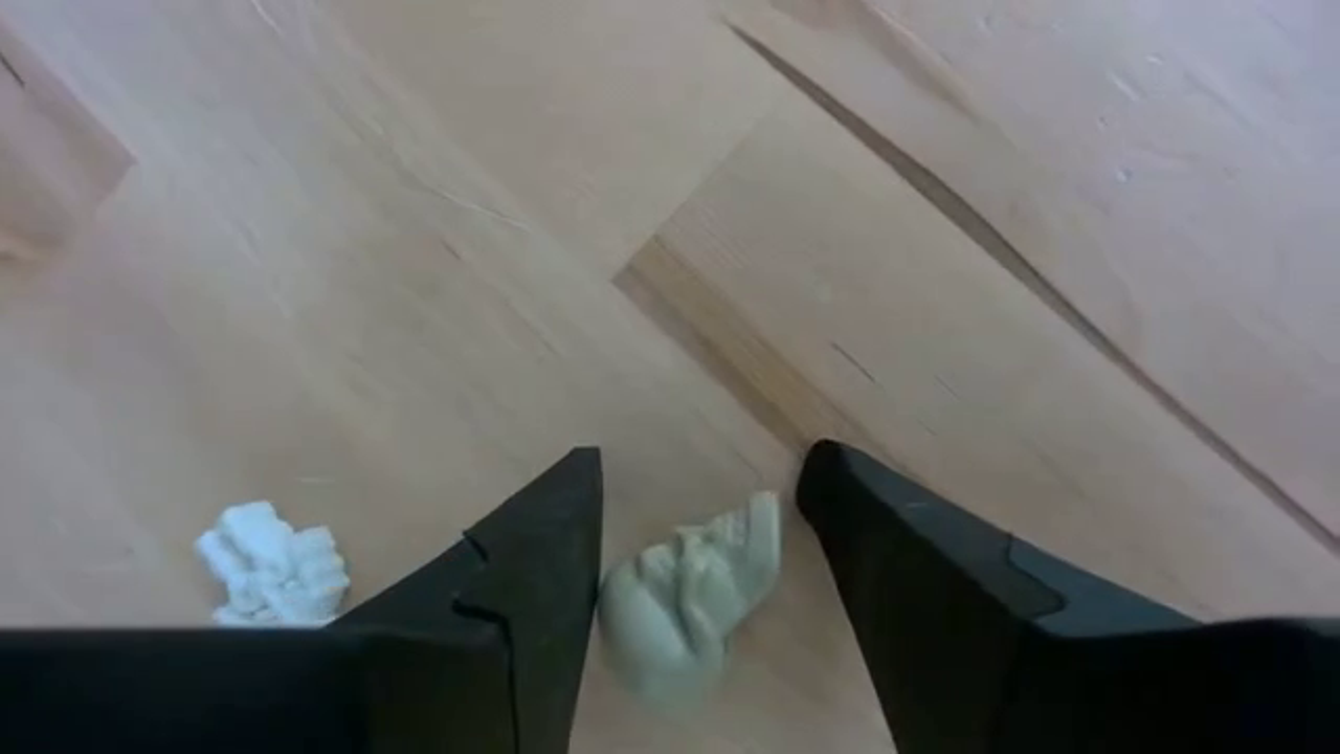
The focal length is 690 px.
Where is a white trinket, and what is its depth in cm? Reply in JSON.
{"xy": [273, 566], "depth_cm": 10.7}
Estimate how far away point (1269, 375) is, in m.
0.100
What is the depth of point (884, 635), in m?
0.086
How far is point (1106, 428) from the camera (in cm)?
10.3
